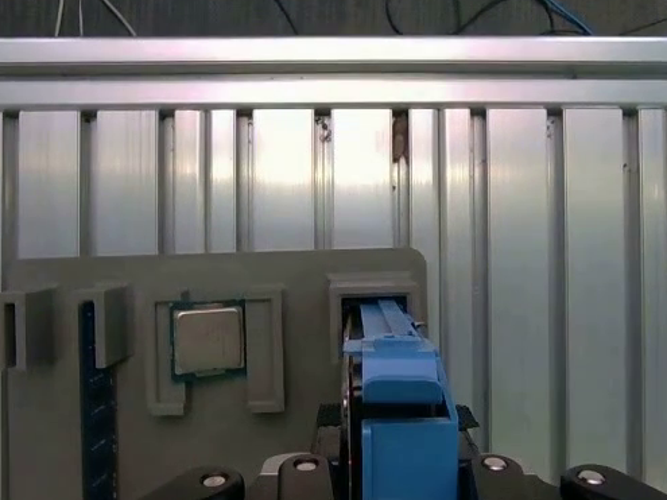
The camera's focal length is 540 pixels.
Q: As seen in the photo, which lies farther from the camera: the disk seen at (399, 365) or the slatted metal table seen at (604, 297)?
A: the slatted metal table
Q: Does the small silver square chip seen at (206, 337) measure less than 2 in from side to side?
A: yep
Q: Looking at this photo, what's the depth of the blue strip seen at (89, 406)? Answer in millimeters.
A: 242 mm
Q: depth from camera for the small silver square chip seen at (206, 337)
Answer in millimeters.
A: 254 mm
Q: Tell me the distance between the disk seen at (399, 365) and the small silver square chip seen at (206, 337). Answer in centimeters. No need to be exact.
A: 15 cm
